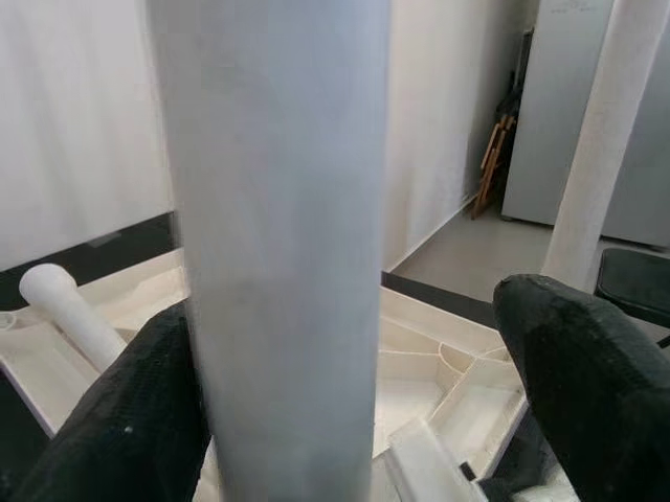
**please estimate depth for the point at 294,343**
6.3 cm

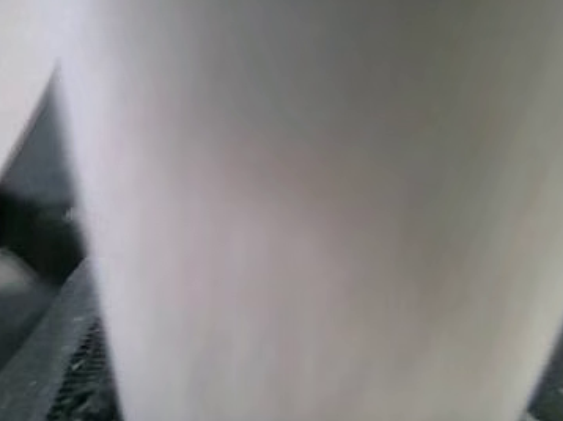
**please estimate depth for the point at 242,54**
4.4 cm

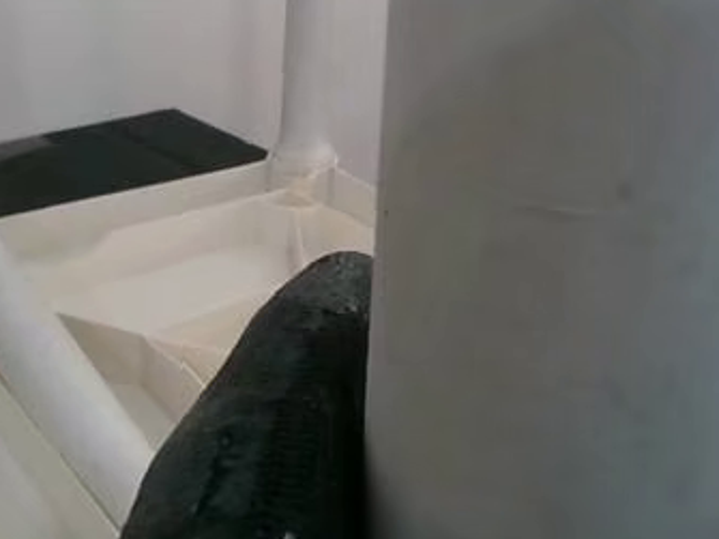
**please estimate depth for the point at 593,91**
5.7 cm

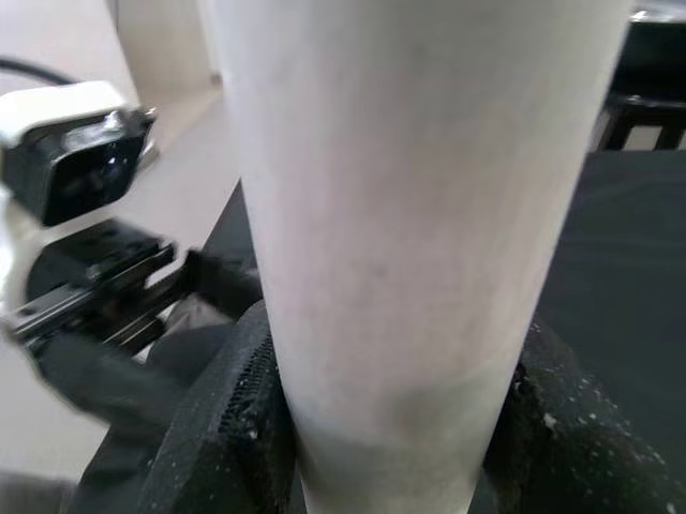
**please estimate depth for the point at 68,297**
16.1 cm

